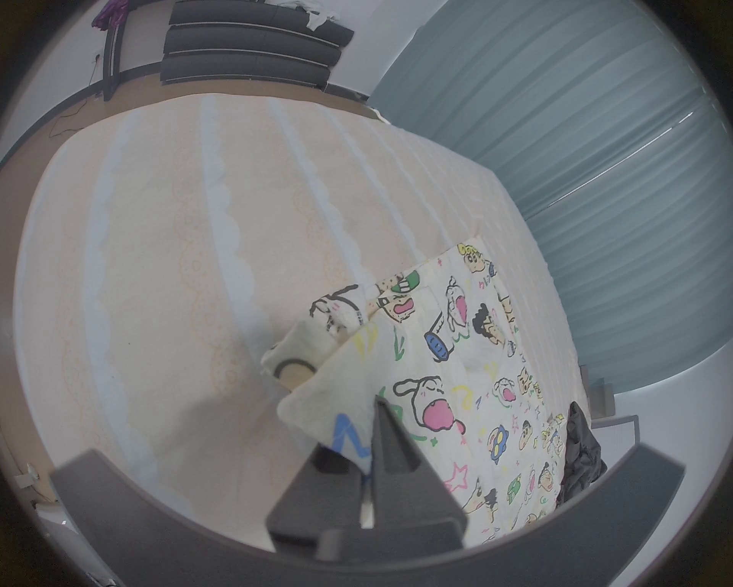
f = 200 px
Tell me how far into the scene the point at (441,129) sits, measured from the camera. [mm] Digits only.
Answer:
1202
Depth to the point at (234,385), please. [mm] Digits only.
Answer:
75
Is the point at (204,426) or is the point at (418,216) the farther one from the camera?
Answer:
point at (418,216)
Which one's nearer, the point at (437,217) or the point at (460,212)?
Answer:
point at (437,217)
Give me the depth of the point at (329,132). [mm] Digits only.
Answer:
191
